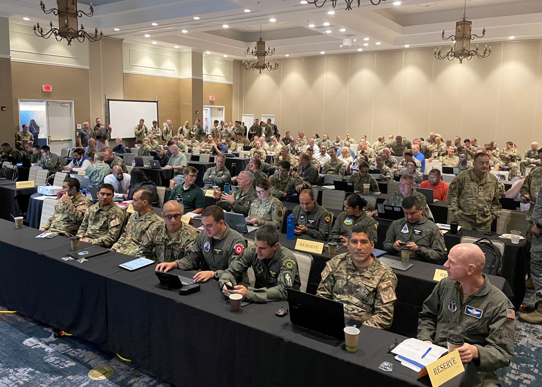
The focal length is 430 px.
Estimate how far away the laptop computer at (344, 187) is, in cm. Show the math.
Opposite edges: (333, 183), (353, 189)
Actual span ≈ 33.4 cm
Apparent span = √((353 - 333)² + (189 - 183)²) = 21 px
Distance from the camera = focal length × actual span / apparent span = 430 × 33.4 / 21 = 683.9 cm
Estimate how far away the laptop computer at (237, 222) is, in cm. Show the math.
Opposite edges: (225, 221), (245, 221)
Actual span ≈ 21.5 cm
Apparent span = 245 - 225 = 20 px
Distance from the camera = focal length × actual span / apparent span = 430 × 21.5 / 20 = 462.2 cm
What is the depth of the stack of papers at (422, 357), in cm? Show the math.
Opposite edges: (391, 352), (447, 349)
Actual span ≈ 28.5 cm
Apparent span = √((447 - 391)² + (352 - 349)²) = 56 px
Distance from the camera = focal length × actual span / apparent span = 430 × 28.5 / 56 = 218.8 cm
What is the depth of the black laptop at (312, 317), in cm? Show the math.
Opposite edges: (288, 289), (344, 340)
Actual span ≈ 41.5 cm
Apparent span = √((344 - 288)² + (340 - 289)²) = 76 px
Distance from the camera = focal length × actual span / apparent span = 430 × 41.5 / 76 = 234.8 cm
